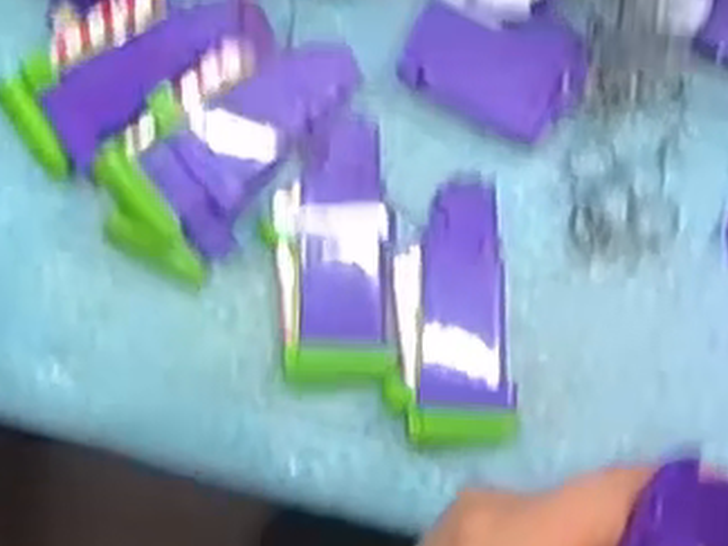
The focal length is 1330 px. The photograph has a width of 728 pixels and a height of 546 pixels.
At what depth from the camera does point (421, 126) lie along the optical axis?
0.47 m

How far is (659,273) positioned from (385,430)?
0.361ft

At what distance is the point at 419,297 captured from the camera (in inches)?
17.87

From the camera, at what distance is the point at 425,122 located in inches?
18.32

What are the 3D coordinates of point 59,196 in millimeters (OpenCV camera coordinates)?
(-103, -26, 473)

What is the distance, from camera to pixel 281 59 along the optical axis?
462 millimetres

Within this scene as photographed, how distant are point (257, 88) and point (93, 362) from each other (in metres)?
0.11

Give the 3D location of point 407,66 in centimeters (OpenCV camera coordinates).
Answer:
(1.6, -7.2, 46.5)

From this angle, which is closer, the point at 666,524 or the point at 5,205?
the point at 666,524

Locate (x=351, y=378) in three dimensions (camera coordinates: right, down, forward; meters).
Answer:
(-0.004, 0.036, 0.452)

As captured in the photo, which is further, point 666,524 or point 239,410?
point 239,410

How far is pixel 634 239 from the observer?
0.46 m

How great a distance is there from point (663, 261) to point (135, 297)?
0.600ft

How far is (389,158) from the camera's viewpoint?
0.46 metres

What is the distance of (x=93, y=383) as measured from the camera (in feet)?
1.53

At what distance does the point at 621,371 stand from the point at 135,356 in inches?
6.54

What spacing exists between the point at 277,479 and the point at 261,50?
0.15 m

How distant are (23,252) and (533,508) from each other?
0.730 feet

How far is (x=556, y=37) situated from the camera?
1.516 ft

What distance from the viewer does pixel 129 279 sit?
46.9 centimetres

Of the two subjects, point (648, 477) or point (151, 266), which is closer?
point (648, 477)
